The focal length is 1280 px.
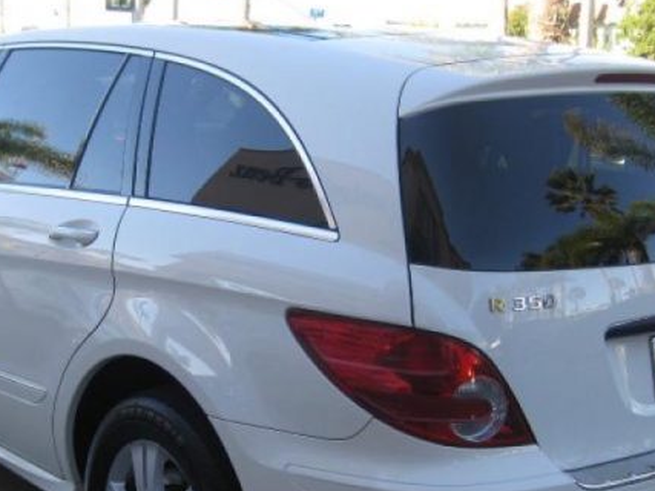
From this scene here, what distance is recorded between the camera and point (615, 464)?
10.4 feet

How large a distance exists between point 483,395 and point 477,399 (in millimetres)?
20

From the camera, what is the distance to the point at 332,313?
3.05m

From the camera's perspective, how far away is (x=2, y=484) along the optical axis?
501 cm

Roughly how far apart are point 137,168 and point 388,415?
1253 millimetres

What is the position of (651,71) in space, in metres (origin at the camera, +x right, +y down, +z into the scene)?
(0.91, -0.49, 3.66)

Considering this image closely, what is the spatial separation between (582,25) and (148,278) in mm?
22406

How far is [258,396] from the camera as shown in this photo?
10.3 feet

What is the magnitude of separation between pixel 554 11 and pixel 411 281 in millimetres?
12590

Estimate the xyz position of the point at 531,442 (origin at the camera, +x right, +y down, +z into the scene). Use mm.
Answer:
(479, 463, 3021)

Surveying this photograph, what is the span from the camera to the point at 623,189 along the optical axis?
11.2 feet

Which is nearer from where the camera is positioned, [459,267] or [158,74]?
[459,267]

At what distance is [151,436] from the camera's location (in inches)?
137

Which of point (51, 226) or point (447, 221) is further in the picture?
point (51, 226)

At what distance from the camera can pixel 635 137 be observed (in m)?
3.55

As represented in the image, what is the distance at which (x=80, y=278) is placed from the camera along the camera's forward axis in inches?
148

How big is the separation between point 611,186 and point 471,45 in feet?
2.35

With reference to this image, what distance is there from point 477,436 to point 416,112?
0.81 m

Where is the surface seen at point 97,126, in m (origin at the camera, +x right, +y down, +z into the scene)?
(-0.72, -0.37, 4.04)

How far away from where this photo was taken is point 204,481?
130 inches

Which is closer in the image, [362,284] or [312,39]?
[362,284]
